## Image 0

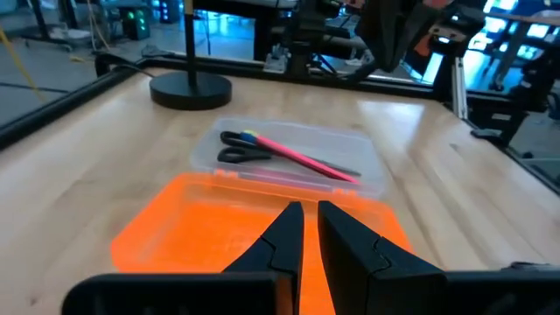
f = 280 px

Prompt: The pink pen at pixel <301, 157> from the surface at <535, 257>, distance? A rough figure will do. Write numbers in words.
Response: twenty-seven centimetres

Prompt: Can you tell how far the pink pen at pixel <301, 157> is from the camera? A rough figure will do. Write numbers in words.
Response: thirty-seven centimetres

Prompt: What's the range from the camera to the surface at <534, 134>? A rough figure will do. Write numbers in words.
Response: two hundred eighty-nine centimetres

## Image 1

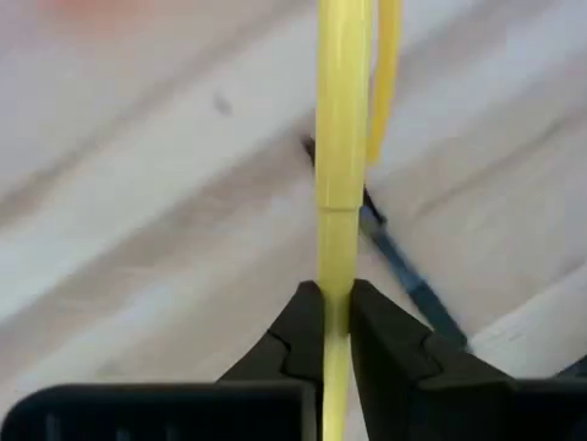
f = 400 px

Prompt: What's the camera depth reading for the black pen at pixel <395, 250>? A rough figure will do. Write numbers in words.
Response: nineteen centimetres

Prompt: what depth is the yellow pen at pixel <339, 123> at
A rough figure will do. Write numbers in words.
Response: eight centimetres

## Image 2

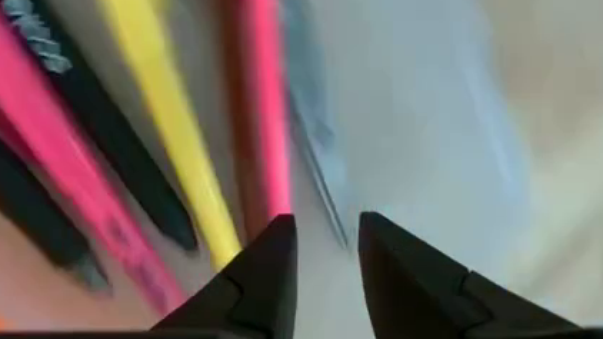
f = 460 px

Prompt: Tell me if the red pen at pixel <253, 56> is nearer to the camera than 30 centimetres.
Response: yes

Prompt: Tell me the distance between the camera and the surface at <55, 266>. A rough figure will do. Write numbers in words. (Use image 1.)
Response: twenty centimetres

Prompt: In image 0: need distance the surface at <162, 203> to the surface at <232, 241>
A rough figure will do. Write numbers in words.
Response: seven centimetres

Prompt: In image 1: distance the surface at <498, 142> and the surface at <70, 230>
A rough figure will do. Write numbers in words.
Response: twenty-one centimetres

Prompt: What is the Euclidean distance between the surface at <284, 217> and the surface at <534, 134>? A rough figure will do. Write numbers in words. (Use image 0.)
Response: three hundred eighty-two centimetres

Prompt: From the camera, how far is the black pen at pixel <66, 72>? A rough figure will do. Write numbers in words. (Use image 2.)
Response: ten centimetres

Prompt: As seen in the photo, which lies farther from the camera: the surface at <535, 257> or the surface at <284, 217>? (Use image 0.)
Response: the surface at <535, 257>

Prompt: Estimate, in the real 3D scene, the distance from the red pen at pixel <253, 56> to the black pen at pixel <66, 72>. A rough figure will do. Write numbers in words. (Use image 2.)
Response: four centimetres

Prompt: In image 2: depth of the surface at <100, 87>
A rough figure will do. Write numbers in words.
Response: eleven centimetres

